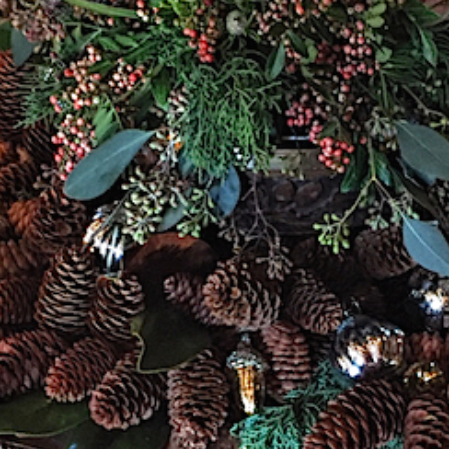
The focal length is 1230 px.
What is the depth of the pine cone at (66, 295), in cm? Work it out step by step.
Endpoints: (81, 246), (56, 332)
Real size ≈ 6.5 cm
Size in the image = √((81 - 56)² + (332 - 246)²) = 90 px
Distance from the camera = focal length · real size / size in the image = 1230 · 6.5 / 90 = 88.8 cm
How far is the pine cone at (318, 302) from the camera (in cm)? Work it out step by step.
Endpoints: (288, 280), (339, 328)
Real size ≈ 5.1 cm
Size in the image = √((339 - 288)² + (328 - 280)²) = 70 px
Distance from the camera = focal length · real size / size in the image = 1230 · 5.1 / 70 = 89.6 cm
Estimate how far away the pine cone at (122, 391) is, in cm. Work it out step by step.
Endpoints: (90, 397), (165, 397)
Real size ≈ 4.8 cm
Size in the image = 165 - 90 = 75 px
Distance from the camera = focal length · real size / size in the image = 1230 · 4.8 / 75 = 78.7 cm
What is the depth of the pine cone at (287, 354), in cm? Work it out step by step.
Endpoints: (277, 321), (298, 389)
Real size ≈ 5.0 cm
Size in the image = √((298 - 277)² + (389 - 321)²) = 71 px
Distance from the camera = focal length · real size / size in the image = 1230 · 5.0 / 71 = 86.6 cm
